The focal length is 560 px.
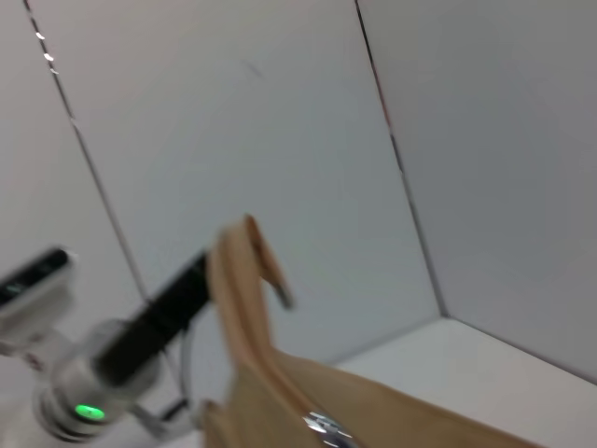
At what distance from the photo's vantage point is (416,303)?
0.842m

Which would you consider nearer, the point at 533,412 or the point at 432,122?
the point at 533,412

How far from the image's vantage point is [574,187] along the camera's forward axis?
521 millimetres

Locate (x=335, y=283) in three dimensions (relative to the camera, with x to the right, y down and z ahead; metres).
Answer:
(0.044, 0.083, 0.802)

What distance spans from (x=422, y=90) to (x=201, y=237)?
0.338 m

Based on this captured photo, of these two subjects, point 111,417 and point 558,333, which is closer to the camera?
point 111,417

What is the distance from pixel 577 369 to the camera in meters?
0.616

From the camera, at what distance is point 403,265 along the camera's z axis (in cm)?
82.7

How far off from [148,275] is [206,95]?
0.794 feet

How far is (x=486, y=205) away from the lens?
661 mm

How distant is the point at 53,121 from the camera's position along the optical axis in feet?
2.205

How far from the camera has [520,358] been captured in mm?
677

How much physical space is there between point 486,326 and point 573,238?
248 millimetres

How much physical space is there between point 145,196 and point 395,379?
391 mm

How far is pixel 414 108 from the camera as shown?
0.742 metres

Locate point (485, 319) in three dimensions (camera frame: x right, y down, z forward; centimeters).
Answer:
(24.2, 12.7, 76.1)

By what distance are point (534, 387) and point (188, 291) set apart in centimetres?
42.2

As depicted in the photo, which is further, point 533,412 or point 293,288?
point 293,288

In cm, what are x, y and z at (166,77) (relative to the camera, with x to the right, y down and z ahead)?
(-17.0, -18.2, 69.9)

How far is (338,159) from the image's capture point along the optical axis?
0.776 meters

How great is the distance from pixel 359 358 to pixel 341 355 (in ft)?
0.097

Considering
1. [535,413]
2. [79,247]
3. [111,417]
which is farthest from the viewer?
[79,247]

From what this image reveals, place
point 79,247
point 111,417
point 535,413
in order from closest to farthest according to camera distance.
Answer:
point 111,417 → point 535,413 → point 79,247
